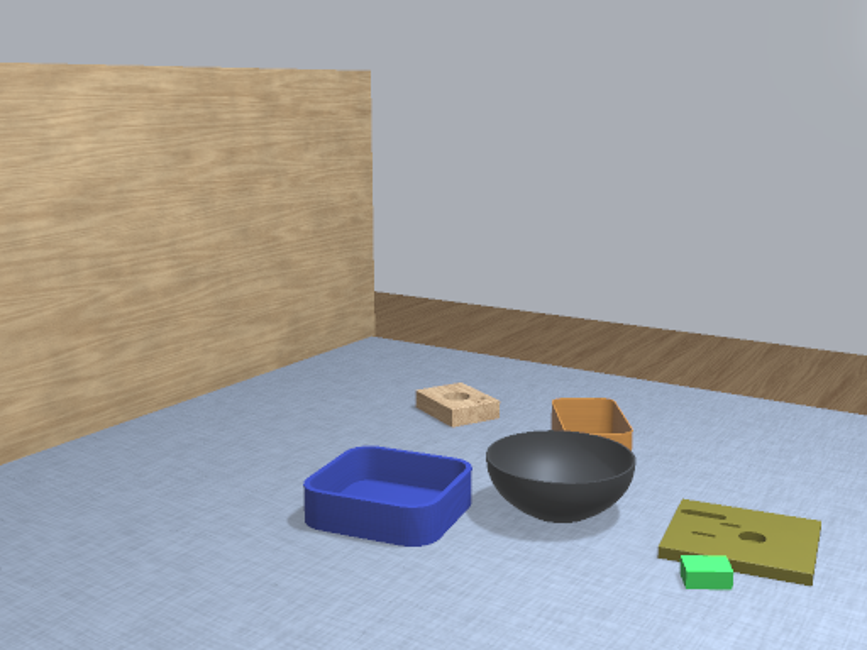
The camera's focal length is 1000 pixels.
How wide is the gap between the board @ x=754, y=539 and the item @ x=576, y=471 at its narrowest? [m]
Around 0.06 m
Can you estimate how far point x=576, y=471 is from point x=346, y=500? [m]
Around 0.30 m
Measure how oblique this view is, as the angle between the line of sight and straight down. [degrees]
Around 77 degrees
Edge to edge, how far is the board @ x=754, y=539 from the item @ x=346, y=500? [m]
Around 0.23 m
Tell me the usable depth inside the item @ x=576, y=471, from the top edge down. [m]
Around 0.07 m
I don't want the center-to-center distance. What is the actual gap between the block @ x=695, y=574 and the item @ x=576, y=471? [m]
Around 0.11 m
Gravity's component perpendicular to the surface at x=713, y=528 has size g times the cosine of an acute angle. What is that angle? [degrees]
Around 1 degree
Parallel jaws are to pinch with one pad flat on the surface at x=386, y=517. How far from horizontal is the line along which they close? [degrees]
Around 0 degrees
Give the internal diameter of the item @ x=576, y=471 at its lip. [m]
Around 0.17 m
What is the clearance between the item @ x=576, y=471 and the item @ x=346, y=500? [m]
Around 0.02 m
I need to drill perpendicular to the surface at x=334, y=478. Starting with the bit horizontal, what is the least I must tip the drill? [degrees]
Around 0 degrees
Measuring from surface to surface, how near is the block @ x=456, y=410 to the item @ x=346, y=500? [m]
Around 0.22 m
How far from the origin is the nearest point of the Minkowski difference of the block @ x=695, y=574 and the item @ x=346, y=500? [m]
Around 0.26 m
